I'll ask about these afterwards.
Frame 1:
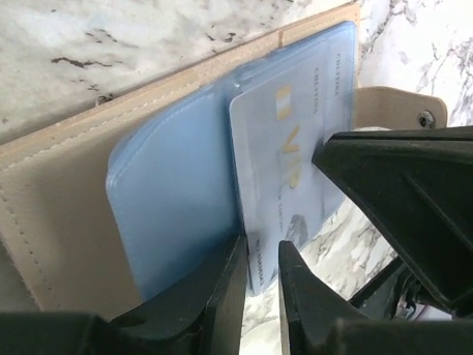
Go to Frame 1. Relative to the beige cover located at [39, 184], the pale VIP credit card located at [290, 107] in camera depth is farther.
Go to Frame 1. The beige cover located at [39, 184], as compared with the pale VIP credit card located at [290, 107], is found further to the left in the image.
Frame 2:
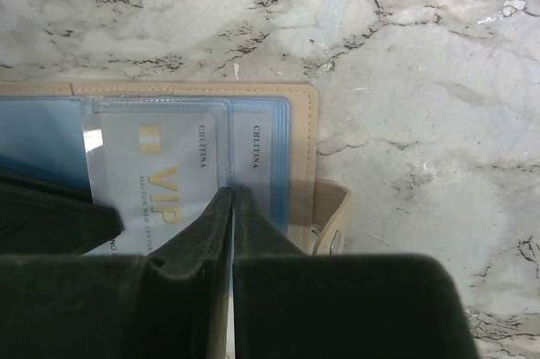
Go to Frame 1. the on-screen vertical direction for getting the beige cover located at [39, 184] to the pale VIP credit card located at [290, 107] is up
